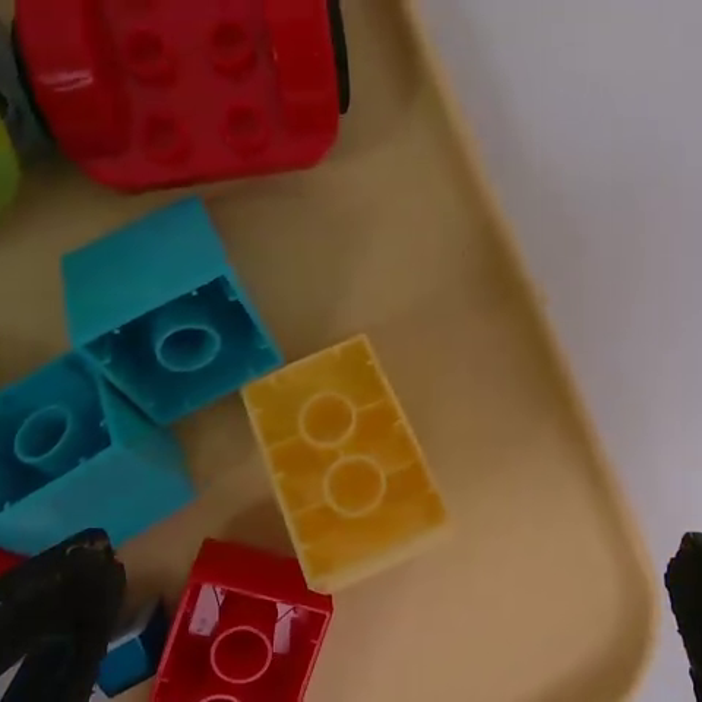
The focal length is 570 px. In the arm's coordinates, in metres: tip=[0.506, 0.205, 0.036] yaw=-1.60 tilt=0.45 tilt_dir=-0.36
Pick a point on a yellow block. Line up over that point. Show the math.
Yellow block: at (356, 490)
Spot straight below the gripper: (376, 523)
Offset right in the picture ≈ -0.003 m
Offset up in the picture ≈ 0.005 m
Picture right, in the arm's axes = (cos(yaw), sin(yaw)) = (cos(-1.60), sin(-1.60)) = (-0.029, -1.000)
Picture up, in the arm's axes = (-sin(yaw), cos(yaw)) = (1.000, -0.029)
Move = offset right × picture right + offset up × picture up = -0.003 × (-0.029, -1.000) + 0.005 × (1.000, -0.029) = (0.005, 0.003) m
Goal = tip + move = (0.506, 0.205) + (0.005, 0.003) = (0.511, 0.208) m
Distance to move = √(0.005² + 0.003²) = 0.006 m
Lined up already (within 0.02 m)? 0.006 < 0.02, so yes
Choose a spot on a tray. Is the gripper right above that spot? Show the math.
Tray: at (385, 242)
Spot straight below the gripper: (376, 523)
Offset right in the picture ≈ 0.006 m
Offset up in the picture ≈ 0.062 m
Picture right, in the arm's axes = (cos(yaw), sin(yaw)) = (cos(-1.60), sin(-1.60)) = (-0.029, -1.000)
Picture up, in the arm's axes = (-sin(yaw), cos(yaw)) = (1.000, -0.029)
Move = offset right × picture right + offset up × picture up = 0.006 × (-0.029, -1.000) + 0.062 × (1.000, -0.029) = (0.062, -0.008) m
Goal = tip + move = (0.506, 0.205) + (0.062, -0.008) = (0.568, 0.197) m
Distance to move = √(0.062² + (-0.008)²) = 0.063 m
Lined up (within 0.02 m)? 0.063 ≥ 0.02, so no
